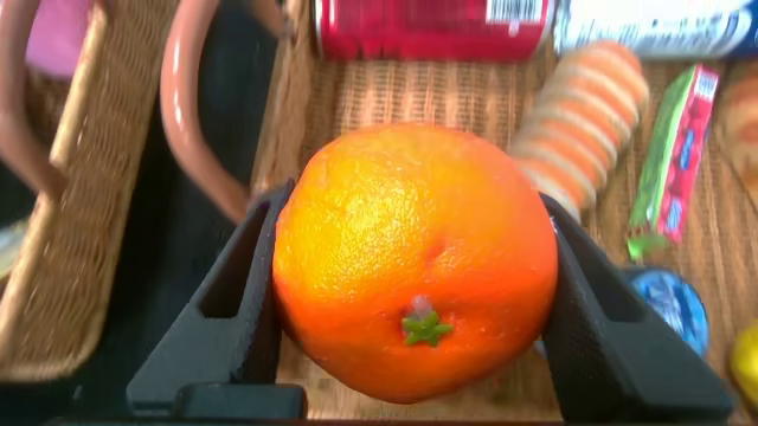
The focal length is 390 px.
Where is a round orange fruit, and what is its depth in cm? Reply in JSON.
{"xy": [415, 262], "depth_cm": 7.9}
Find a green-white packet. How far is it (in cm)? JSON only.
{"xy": [669, 142], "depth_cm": 24.5}
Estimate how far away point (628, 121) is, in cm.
23.8
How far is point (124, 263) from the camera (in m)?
0.243
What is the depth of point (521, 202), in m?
0.091
